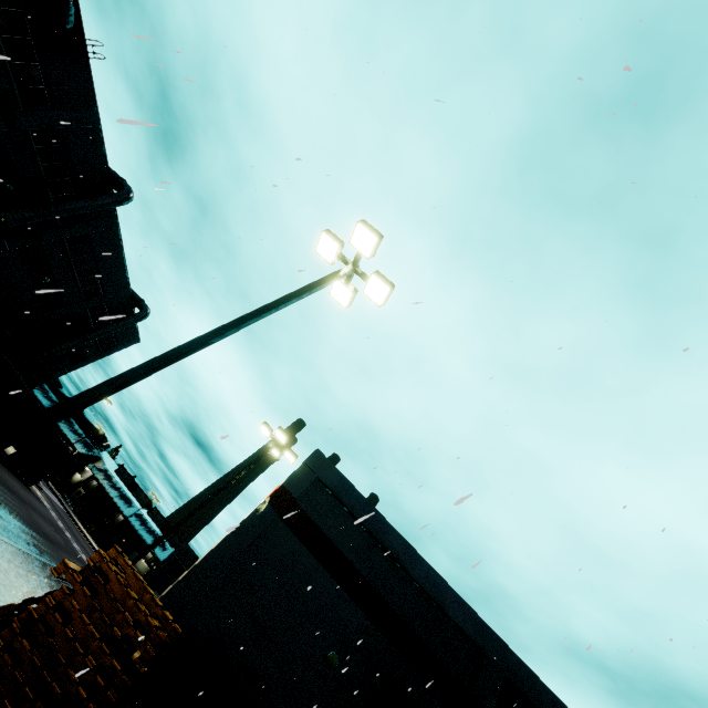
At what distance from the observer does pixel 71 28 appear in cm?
2016

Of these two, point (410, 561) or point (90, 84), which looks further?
point (90, 84)

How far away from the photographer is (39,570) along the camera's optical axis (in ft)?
50.8

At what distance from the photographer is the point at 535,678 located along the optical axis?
1480 centimetres

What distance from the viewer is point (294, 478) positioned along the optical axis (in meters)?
16.5

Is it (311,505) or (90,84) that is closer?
(311,505)

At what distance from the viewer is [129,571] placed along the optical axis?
6332mm

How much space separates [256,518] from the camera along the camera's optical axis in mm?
14930

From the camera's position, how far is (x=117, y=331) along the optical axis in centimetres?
3841

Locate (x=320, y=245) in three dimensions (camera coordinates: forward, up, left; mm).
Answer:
(9500, 2924, 905)

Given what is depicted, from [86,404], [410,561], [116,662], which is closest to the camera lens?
[86,404]

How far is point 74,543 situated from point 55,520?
126 inches

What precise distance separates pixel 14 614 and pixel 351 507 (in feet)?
39.0

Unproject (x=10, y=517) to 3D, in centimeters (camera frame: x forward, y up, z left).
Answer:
(1891, -871, 1834)

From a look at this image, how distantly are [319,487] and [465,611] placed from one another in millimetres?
8257

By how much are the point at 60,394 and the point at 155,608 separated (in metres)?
89.5

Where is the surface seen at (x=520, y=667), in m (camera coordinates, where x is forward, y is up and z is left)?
(14.86, -13.16, -6.99)

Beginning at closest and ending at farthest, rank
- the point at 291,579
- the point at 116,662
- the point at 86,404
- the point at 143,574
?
the point at 86,404
the point at 116,662
the point at 291,579
the point at 143,574

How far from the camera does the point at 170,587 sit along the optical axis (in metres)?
12.7

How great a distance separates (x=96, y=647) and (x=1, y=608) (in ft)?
6.26

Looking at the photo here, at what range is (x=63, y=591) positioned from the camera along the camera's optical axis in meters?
5.89

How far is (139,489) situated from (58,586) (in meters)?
70.9

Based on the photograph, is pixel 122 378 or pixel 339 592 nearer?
pixel 122 378
